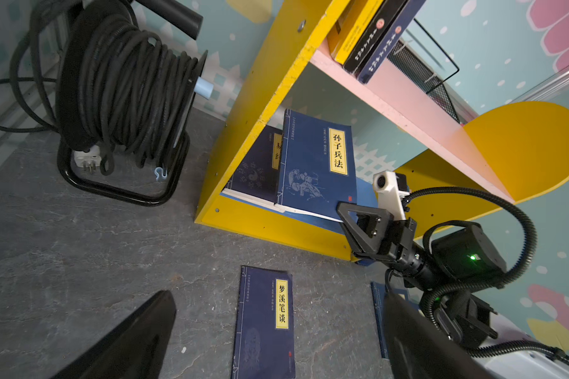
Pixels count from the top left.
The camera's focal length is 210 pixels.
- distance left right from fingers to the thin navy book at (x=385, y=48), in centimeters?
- 9.9 centimeters right
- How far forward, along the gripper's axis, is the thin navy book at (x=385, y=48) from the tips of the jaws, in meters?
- 0.160 meters
